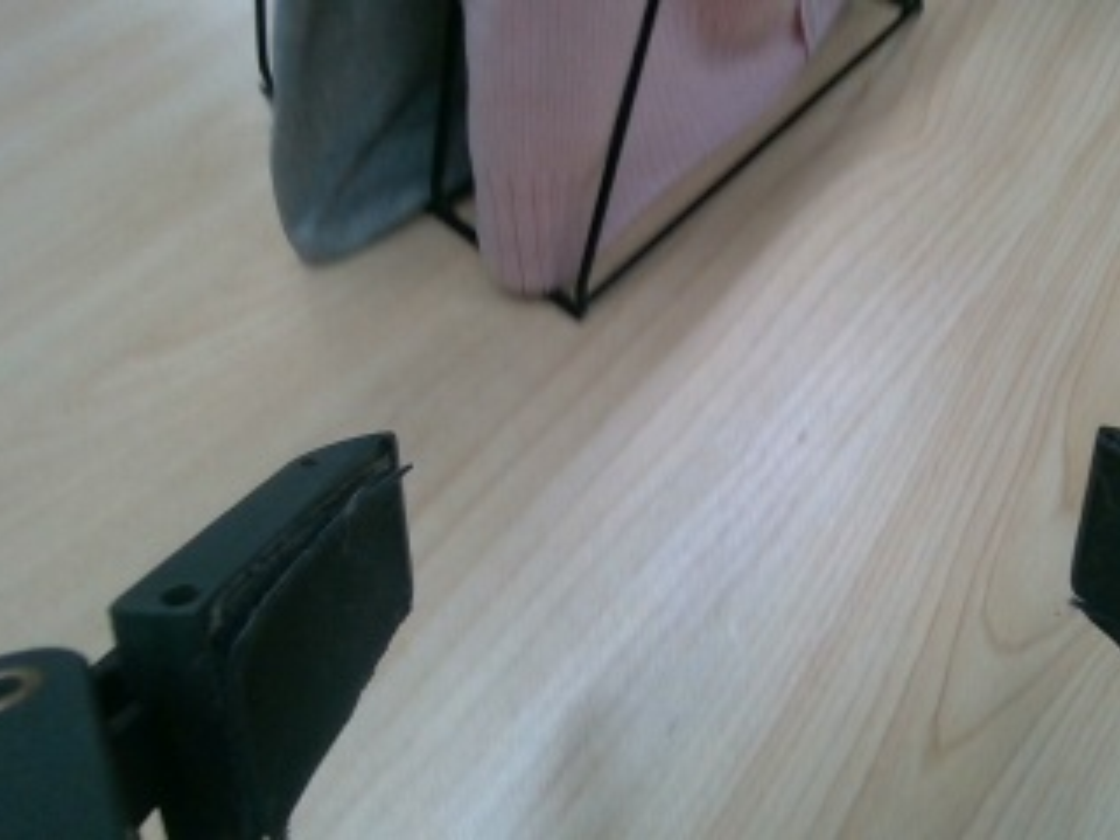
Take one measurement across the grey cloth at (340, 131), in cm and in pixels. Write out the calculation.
Actual span ≈ 4.7 cm
Endpoints: (274, 131), (435, 131)
Span in pixels = 435 − 274 = 161 px
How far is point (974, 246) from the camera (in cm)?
23.3
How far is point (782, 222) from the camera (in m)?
0.24
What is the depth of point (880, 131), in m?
0.26
